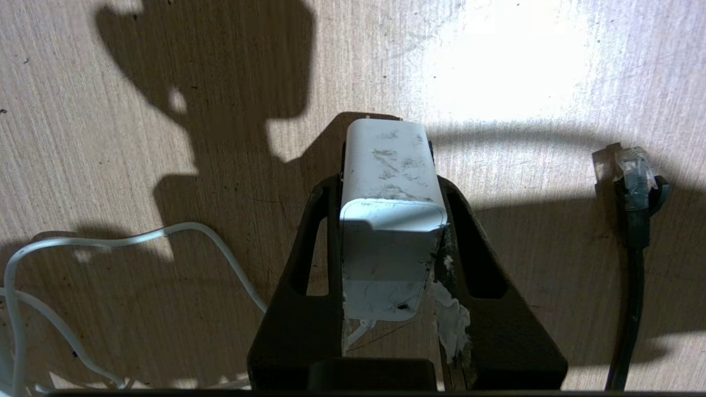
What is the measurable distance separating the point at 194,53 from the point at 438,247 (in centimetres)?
11.1

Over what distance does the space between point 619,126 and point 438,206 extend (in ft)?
0.317

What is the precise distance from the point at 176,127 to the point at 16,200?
0.283 ft

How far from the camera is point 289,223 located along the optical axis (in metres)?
0.158

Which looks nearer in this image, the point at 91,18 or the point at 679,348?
the point at 91,18

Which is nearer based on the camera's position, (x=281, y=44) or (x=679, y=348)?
(x=281, y=44)

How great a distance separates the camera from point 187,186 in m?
0.155

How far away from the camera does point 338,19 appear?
0.419 feet

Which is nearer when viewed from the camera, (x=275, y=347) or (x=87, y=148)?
(x=275, y=347)

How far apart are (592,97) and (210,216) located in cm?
16.2

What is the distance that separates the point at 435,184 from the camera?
10.4cm

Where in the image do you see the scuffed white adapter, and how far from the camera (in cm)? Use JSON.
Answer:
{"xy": [392, 165], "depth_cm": 10.8}

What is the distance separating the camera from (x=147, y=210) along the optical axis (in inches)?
6.29

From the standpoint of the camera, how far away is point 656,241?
16.0 centimetres

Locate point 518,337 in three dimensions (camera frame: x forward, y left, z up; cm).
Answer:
(7.4, -3.4, -2.9)

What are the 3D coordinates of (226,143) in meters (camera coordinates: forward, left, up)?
(0.147, 0.051, 0.022)

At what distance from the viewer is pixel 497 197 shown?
0.502ft

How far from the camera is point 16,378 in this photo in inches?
7.32
